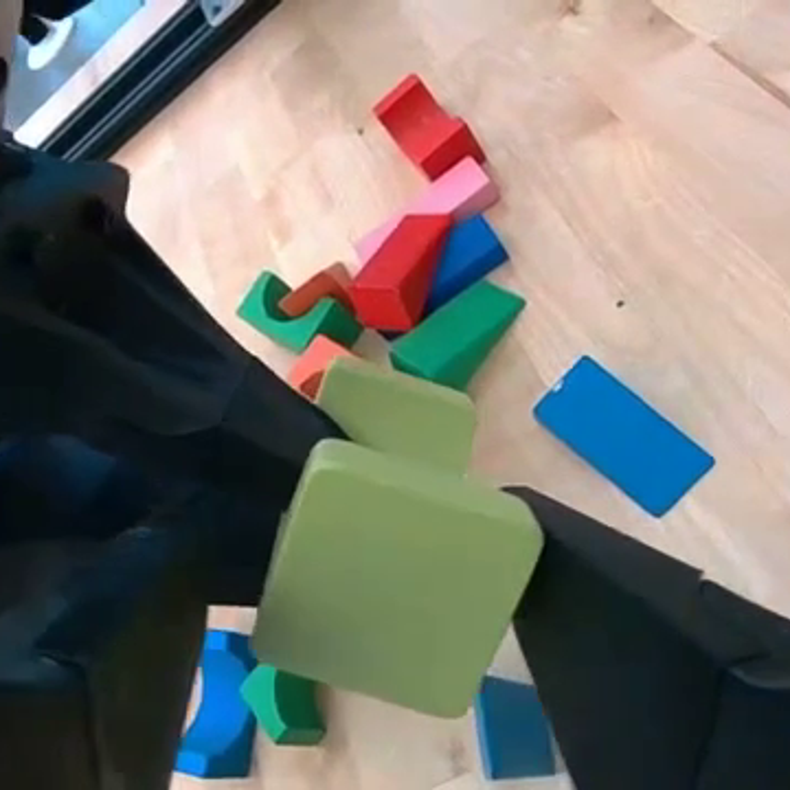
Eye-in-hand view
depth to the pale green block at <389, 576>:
87 mm
